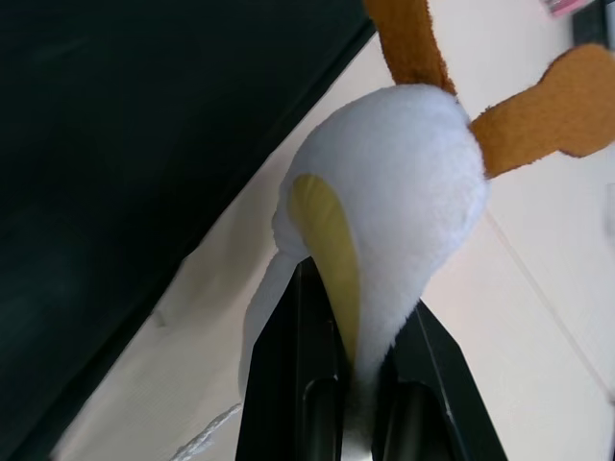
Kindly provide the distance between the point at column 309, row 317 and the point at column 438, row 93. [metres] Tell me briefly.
Just about 0.046 m.
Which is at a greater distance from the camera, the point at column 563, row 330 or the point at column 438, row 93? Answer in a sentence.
The point at column 563, row 330 is farther.
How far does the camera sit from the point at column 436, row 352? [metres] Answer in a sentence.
The camera is 0.062 m from the point at column 436, row 352.
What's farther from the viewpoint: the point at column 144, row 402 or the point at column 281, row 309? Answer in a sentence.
The point at column 144, row 402 is more distant.
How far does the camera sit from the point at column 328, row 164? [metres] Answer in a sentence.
It's about 0.064 m away.
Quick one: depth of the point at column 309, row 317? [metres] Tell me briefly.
0.065 m.
